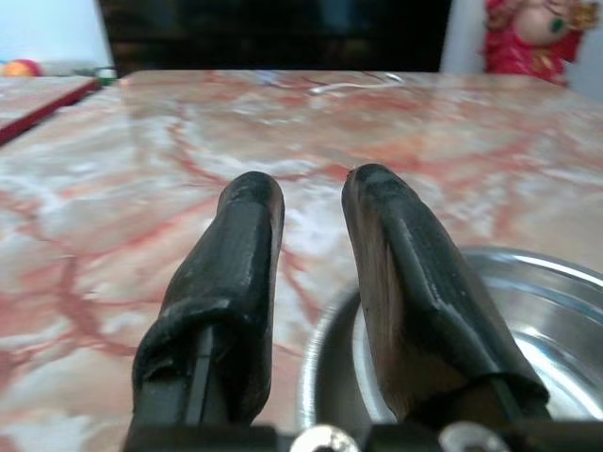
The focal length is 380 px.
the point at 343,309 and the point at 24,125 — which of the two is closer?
the point at 343,309

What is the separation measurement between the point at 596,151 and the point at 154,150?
1.707 feet

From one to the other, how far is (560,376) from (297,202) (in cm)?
22.4

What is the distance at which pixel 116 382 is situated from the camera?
193 mm

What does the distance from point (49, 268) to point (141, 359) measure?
0.816ft

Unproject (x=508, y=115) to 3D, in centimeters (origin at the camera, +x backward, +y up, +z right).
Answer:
(-56.7, 15.5, 30.9)

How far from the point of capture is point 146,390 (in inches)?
2.53

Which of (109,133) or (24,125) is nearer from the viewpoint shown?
(109,133)

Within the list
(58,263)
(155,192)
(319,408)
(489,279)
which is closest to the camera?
(319,408)

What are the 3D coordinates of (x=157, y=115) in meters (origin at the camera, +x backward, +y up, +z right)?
(-0.557, 0.152, -0.208)

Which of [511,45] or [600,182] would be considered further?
[511,45]

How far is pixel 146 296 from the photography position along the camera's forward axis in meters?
0.24

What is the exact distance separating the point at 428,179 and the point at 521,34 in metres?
0.97

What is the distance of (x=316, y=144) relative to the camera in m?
0.46

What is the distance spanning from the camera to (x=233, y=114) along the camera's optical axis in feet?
1.84

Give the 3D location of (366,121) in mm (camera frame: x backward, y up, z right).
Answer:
(-535, 137, 93)

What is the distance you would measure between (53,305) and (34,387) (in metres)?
0.06

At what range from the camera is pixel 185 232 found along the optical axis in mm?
304

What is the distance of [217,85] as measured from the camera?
0.73m

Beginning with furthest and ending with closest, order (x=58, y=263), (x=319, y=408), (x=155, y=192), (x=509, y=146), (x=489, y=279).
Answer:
(x=509, y=146) > (x=155, y=192) > (x=58, y=263) > (x=489, y=279) > (x=319, y=408)

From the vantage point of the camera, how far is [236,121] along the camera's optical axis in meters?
0.54

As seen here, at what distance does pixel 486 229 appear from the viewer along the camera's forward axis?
0.31 metres

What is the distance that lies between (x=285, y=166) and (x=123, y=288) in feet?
0.70
